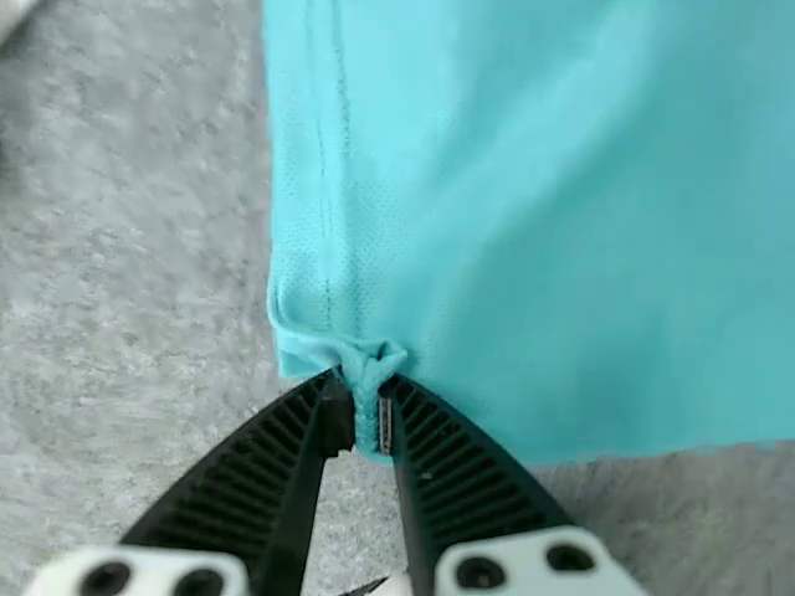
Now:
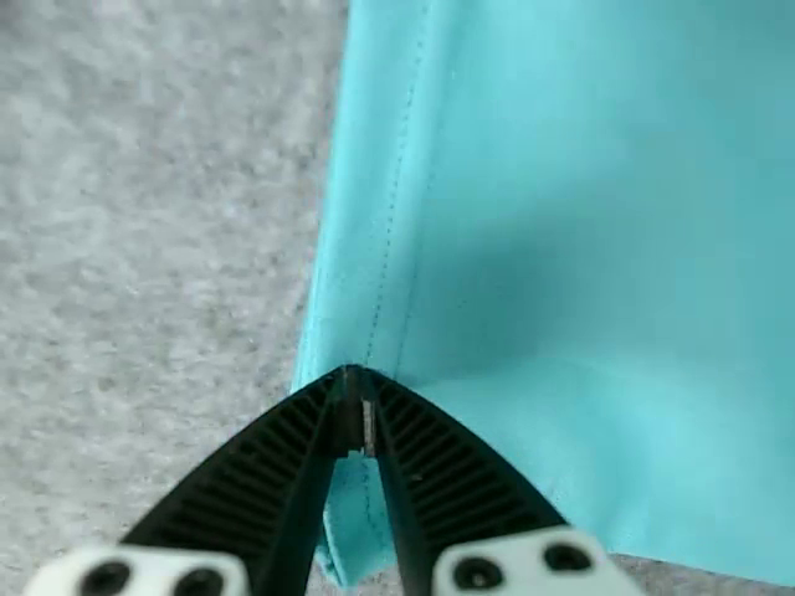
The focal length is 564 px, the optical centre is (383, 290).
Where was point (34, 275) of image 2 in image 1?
[67, 249]
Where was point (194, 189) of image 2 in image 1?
[172, 153]
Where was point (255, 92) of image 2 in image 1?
[202, 66]
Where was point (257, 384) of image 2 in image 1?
[251, 321]
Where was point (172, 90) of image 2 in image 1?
[144, 78]
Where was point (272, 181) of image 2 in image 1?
[228, 135]
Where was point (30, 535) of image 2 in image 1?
[90, 510]
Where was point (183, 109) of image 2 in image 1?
[154, 91]
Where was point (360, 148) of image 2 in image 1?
[287, 93]
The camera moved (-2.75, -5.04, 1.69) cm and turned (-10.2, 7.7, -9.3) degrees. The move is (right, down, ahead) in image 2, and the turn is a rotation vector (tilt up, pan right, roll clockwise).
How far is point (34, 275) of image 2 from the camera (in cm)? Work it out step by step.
Match in image 1: (67, 249)
Lens distortion: small
Without the rotation = (67, 249) rotated by (10.2, -7.7, 9.3) degrees = (-36, 72)
Shift in y = 72 - 275 = -203 px
Pixels from centre = 72 - 290 = -218 px
Depth = (focal length × move down - pixels from centre × move ahead) / shift = (564 × (-5.04) - (-218) × 1.69) / (-203) = (-2842.56 - (-368.42)) / (-203) = -2474.14 / (-203) = 12.2 cm
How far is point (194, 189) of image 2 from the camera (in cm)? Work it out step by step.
Match in image 1: (172, 153)
Lens distortion: small
Without the rotation = (172, 153) rotated by (10.2, -7.7, 9.3) degrees = (100, -16)
Shift in y = -16 - 189 = -205 px
Pixels from centre = -16 - 290 = -306 px
Depth = (focal length × move down - pixels from centre × move ahead) / shift = (564 × (-5.04) - (-306) × 1.69) / (-205) = (-2842.56 - (-517.14)) / (-205) = -2325.42 / (-205) = 11.3 cm
